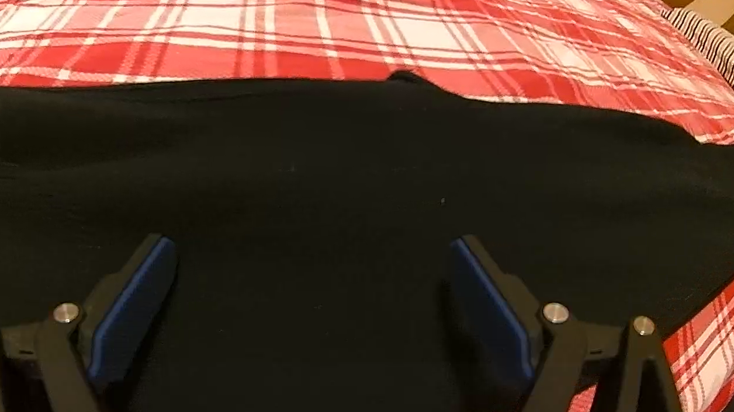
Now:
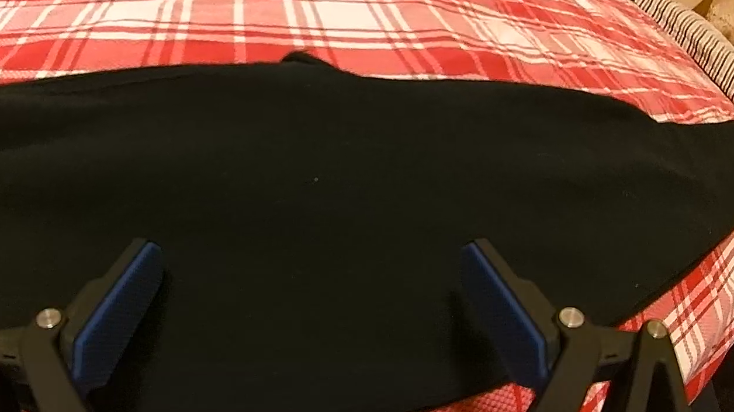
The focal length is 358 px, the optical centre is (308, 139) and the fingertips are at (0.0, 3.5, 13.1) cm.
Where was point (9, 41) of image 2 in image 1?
[74, 41]
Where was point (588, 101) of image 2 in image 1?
[634, 121]
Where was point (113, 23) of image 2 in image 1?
[193, 29]
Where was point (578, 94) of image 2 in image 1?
[630, 116]
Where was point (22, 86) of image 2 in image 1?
[96, 90]
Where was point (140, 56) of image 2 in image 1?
[231, 66]
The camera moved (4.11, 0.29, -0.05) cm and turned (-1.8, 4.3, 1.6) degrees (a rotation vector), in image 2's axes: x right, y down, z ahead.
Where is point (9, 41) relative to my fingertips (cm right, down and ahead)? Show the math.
In image 1: (74, 41)
Lens distortion: too large to triangulate
Estimated depth ≈ 18.2 cm
Right of the camera ≈ -21.4 cm
Down from the camera ≈ -7.0 cm
From the fingertips = (right, down, depth) - fingertips = (-21.4, -7.0, 18.2) - (0.0, 3.5, 13.1) = (-21.4, -10.5, 5.1) cm
Between the fingers? no
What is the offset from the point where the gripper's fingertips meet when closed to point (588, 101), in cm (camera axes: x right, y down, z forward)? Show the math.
In image 1: (634, 121)
Lens distortion: too large to triangulate
Estimated depth ≈ 20.4 cm
Right of the camera ≈ 20.7 cm
Down from the camera ≈ -2.9 cm
From the fingertips = (right, down, depth) - fingertips = (20.7, -2.9, 20.4) - (0.0, 3.5, 13.1) = (20.7, -6.4, 7.3) cm
Between the fingers? no
